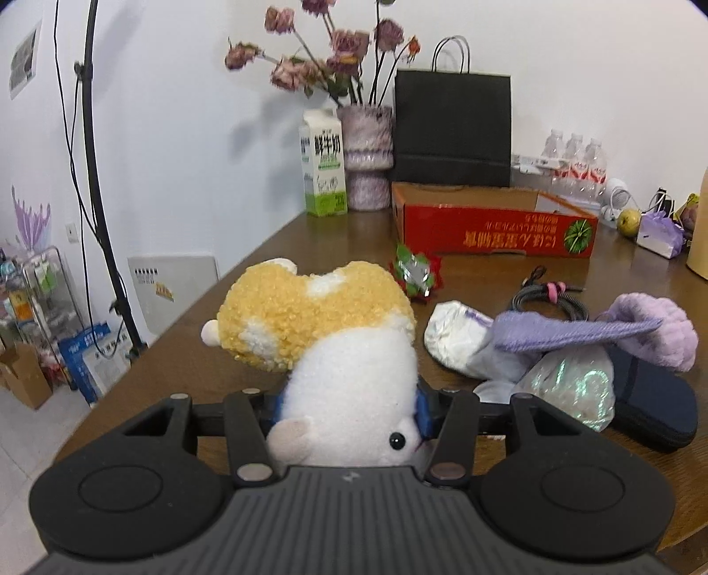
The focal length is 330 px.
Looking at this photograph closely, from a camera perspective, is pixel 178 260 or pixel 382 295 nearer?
pixel 382 295

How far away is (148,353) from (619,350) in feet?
1.333

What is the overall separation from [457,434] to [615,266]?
0.543m

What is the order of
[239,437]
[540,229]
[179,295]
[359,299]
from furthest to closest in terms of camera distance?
[179,295]
[540,229]
[359,299]
[239,437]

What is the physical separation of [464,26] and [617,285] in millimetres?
696

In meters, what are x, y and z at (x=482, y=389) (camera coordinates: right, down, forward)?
(0.084, 0.061, 0.194)

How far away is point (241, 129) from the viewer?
2.611 ft

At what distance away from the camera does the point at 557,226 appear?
0.425 meters

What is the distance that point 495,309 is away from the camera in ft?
1.037

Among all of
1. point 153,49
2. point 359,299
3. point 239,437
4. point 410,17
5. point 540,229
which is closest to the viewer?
point 239,437

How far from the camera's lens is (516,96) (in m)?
0.643

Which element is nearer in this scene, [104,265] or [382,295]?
[382,295]

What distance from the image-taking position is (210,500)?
0.155ft

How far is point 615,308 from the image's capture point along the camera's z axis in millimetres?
235

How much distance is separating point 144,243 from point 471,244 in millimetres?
1082

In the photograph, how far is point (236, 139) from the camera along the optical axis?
81.0 cm

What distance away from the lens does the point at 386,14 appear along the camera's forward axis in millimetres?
601

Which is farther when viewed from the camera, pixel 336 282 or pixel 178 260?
pixel 178 260

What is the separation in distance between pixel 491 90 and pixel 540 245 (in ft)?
1.241

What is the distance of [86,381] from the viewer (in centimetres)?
101.1

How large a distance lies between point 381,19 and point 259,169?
526mm

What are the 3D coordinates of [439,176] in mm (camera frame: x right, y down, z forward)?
(190, -257, 670)

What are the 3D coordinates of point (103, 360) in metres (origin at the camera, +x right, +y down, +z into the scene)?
(-1.008, 0.266, 1.039)
